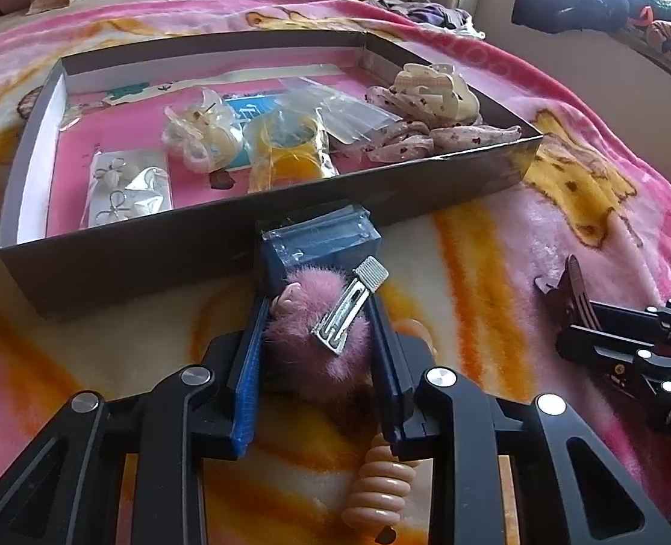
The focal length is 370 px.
**At what distance from the camera does the surface at (229,377) appear? Tell me briefly.**
Depth: 3.2 inches.

**Locate the fluffy pink hair clip and estimate the distance from the camera (inches).**
(317,335), 4.0 inches

**What's the depth of the surface at (129,21) in this frame? Tell me briefly.**
Depth: 14.2 inches.

**Estimate the true distance between the dark box @ (137,255) and the surface at (99,86). Answer in a sentence.**
It comes to 8.7 inches.

